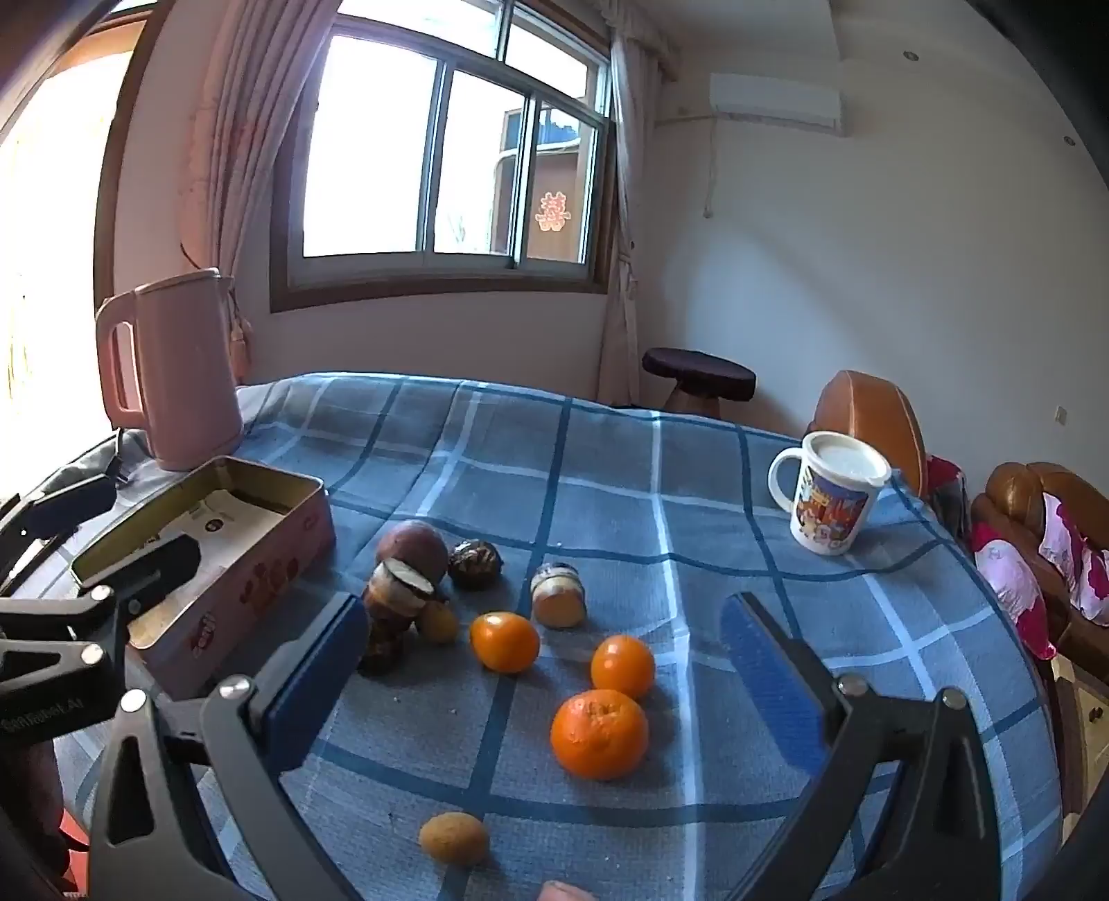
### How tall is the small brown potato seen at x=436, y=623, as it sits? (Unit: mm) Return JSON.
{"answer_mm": 22}

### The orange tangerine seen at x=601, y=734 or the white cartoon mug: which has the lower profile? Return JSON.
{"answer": "orange tangerine"}

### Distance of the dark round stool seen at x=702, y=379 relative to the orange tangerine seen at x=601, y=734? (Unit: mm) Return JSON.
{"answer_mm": 2042}

